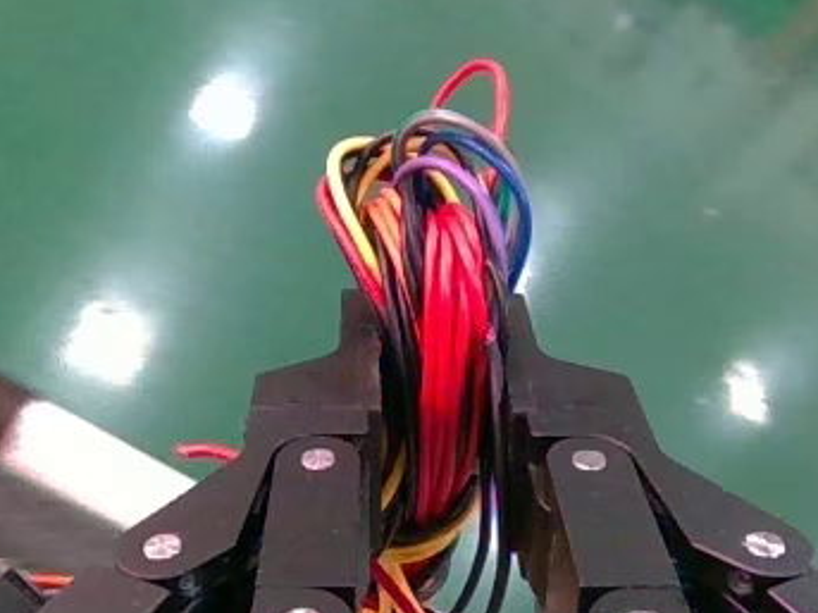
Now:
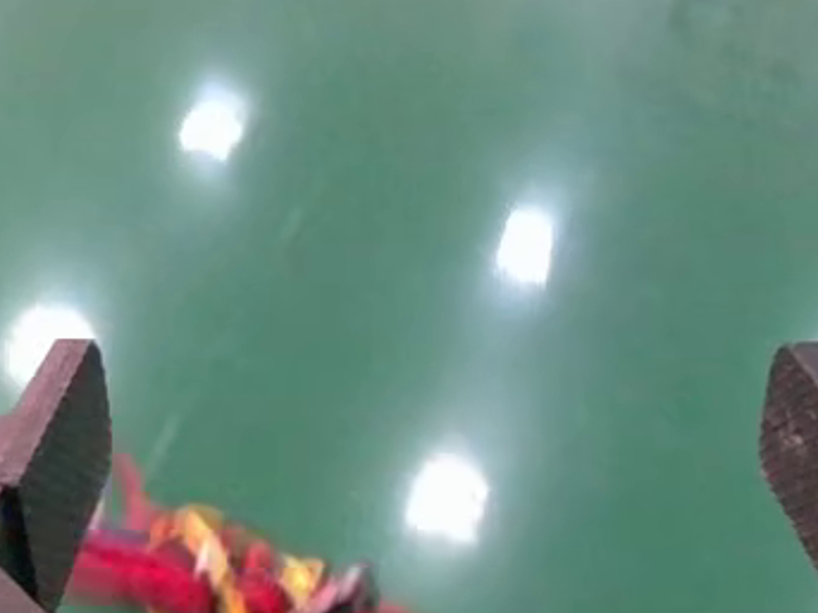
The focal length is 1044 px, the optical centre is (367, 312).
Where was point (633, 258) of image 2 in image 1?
[323, 122]
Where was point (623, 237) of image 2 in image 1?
[317, 100]
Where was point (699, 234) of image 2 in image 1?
[390, 112]
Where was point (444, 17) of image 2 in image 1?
out of view
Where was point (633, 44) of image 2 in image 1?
out of view
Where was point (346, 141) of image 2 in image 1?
out of view
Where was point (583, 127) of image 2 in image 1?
out of view
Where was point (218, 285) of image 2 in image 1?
out of view
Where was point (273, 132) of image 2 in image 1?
out of view
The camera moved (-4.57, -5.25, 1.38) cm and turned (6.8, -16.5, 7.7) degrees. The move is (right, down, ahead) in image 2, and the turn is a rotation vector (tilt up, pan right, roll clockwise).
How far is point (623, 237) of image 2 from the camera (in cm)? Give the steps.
In image 1: (317, 100)
Lens distortion: small
Without the rotation = (317, 100) rotated by (-6.8, 16.5, -7.7) degrees = (600, 212)
Parallax in y = 212 - 237 = -25 px
Pixels from centre = 212 - 312 = -100 px
Depth = (focal length * move down - pixels from centre * move ahead) / parallax = (1044 * (-5.25) - (-100) * 1.38) / (-25) = (-5481 - (-138)) / (-25) = -5343 / (-25) = 213.7 cm
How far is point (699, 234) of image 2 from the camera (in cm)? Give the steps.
In image 1: (390, 112)
Lens distortion: small
Without the rotation = (390, 112) rotated by (-6.8, 16.5, -7.7) degrees = (678, 210)
Parallax in y = 210 - 234 = -24 px
Pixels from centre = 210 - 312 = -102 px
Depth = (focal length * move down - pixels from centre * move ahead) / parallax = (1044 * (-5.25) - (-102) * 1.38) / (-24) = (-5481 - (-140.76)) / (-24) = -5340.24 / (-24) = 222.5 cm
